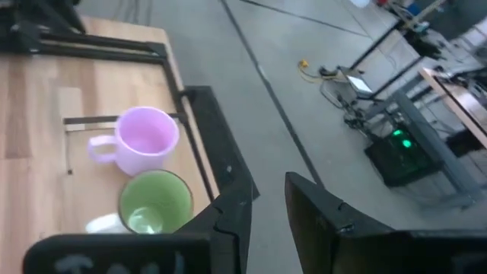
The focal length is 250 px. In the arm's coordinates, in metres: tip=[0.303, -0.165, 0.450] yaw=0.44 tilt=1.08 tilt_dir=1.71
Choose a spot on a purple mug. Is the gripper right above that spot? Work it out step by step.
Purple mug: at (157, 137)
Where the gripper would land: below the picture
Error right in the picture ≈ -0.021 m
Error up in the picture ≈ 0.233 m
Picture right, in the arm's axes = (cos(yaw), sin(yaw)) = (cos(0.44), sin(0.44)) = (0.905, 0.426)
Picture up, in the arm's axes = (-sin(yaw), cos(yaw)) = (-0.426, 0.905)
Move = error right · picture right + error up · picture up = -0.021 · (0.905, 0.426) + 0.233 · (-0.426, 0.905) = (-0.118, 0.202) m
Target = tip + move = (0.303, -0.165) + (-0.118, 0.202) = (0.185, 0.037) m
Distance to move = √((-0.118)² + 0.202²) = 0.234 m
Lined up (within 0.02 m)? 0.234 ≥ 0.02, so no
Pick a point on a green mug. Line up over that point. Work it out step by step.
Green mug: at (156, 197)
Where the gripper would land: below the picture
Error right in the picture ≈ 0.003 m
Error up in the picture ≈ 0.124 m
Picture right, in the arm's axes = (cos(yaw), sin(yaw)) = (cos(0.44), sin(0.44)) = (0.905, 0.426)
Picture up, in the arm's axes = (-sin(yaw), cos(yaw)) = (-0.426, 0.905)
Move = error right · picture right + error up · picture up = 0.003 · (0.905, 0.426) + 0.124 · (-0.426, 0.905) = (-0.050, 0.113) m
Target = tip + move = (0.303, -0.165) + (-0.050, 0.113) = (0.253, -0.052) m
Distance to move = √((-0.050)² + 0.113²) = 0.124 m
Lined up before the move (within 0.02 m)? 0.124 ≥ 0.02, so no
